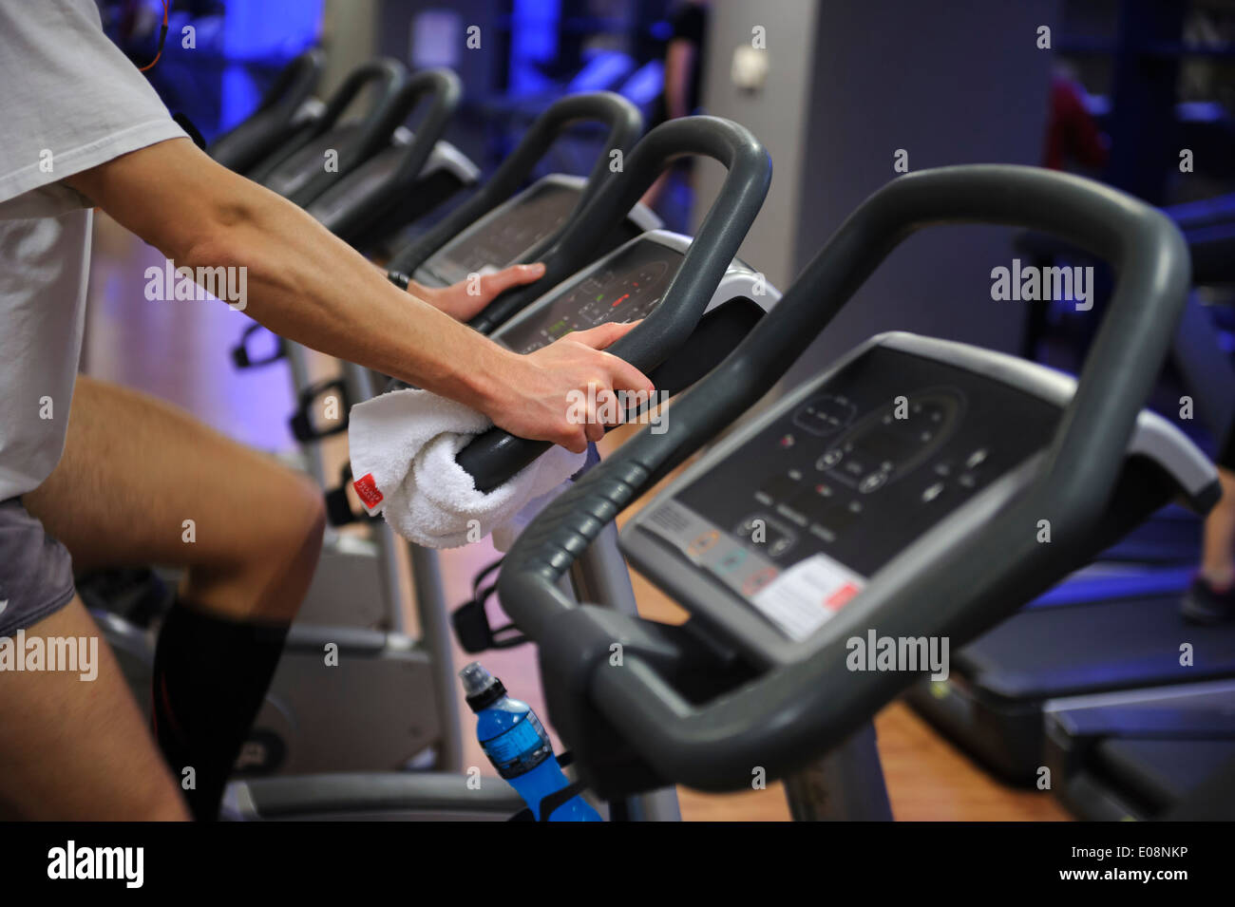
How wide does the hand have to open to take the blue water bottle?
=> Approx. 0.06 m
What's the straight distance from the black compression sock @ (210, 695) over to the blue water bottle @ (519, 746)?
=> Approx. 0.66 m
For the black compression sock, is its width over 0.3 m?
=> No
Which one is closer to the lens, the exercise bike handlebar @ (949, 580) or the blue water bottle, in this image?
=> The exercise bike handlebar
